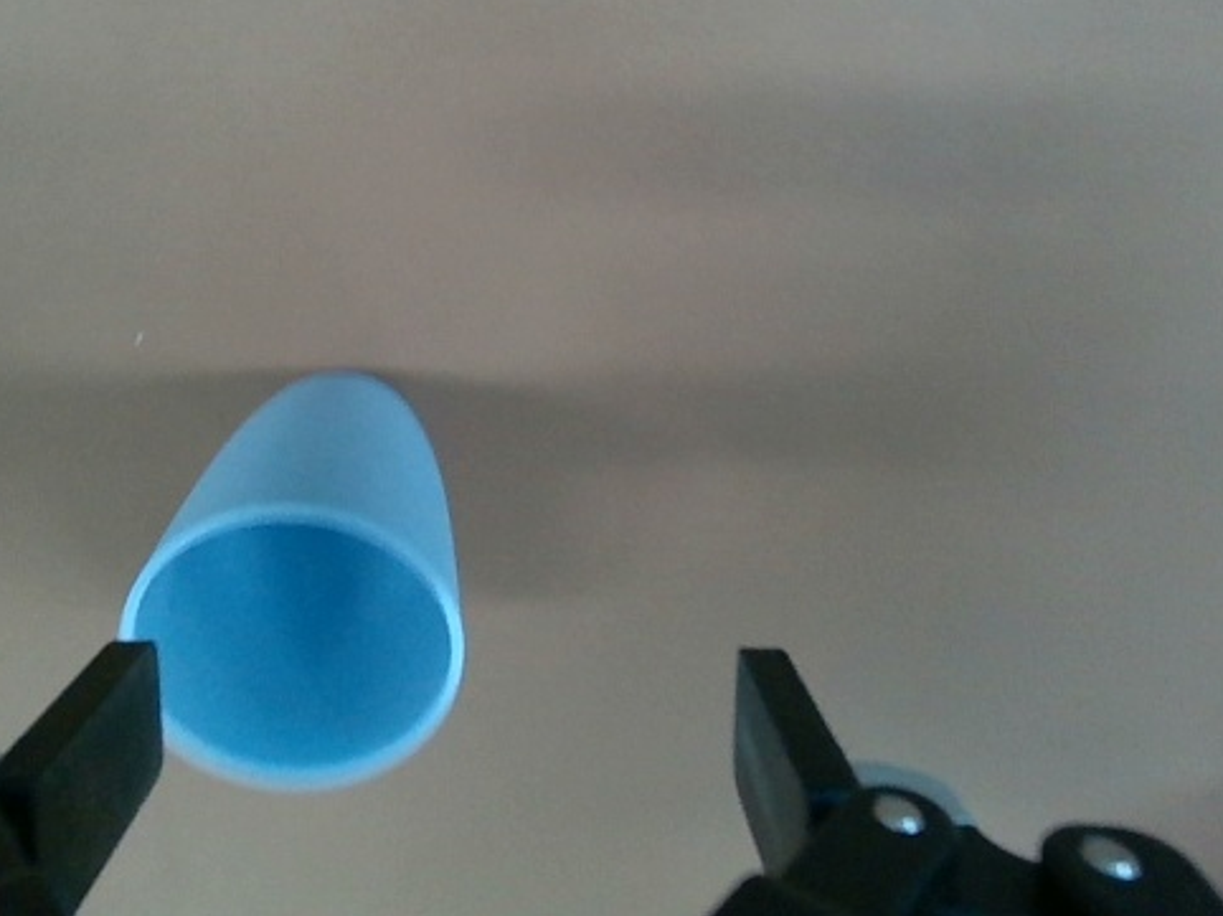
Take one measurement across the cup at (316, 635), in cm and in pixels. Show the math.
True size ≈ 9.4 cm
Opposite edges: (231, 437), (376, 773)
Size in pixels = √((376 - 231)² + (773 - 437)²) = 366 px
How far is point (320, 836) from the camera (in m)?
0.385
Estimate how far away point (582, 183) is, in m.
0.300
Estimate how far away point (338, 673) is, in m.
0.271
